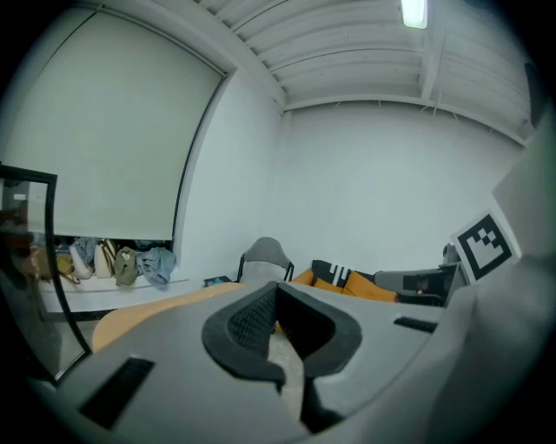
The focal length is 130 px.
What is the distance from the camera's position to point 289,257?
161.9cm

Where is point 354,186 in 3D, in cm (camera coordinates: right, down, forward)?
(85.6, -36.1, 131.2)

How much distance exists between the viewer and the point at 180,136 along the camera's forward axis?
93.3 cm

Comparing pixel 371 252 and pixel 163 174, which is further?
pixel 371 252

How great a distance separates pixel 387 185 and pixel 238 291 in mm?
1640

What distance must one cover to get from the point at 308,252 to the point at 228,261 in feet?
3.14

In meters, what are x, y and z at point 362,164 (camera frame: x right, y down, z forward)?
(0.967, -0.627, 1.277)

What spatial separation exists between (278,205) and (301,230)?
462 mm

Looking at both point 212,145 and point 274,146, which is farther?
point 274,146

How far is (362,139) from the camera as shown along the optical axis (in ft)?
4.18

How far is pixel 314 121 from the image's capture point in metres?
1.60

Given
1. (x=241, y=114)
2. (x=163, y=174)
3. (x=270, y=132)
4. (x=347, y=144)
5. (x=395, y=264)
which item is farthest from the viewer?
(x=270, y=132)

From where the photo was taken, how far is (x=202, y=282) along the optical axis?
47.01 inches

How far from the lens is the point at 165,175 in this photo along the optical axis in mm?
918

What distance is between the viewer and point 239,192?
1437 mm

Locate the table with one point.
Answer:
[148, 306]

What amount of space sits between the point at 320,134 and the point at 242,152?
1.05 meters

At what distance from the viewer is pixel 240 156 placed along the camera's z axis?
1344 millimetres
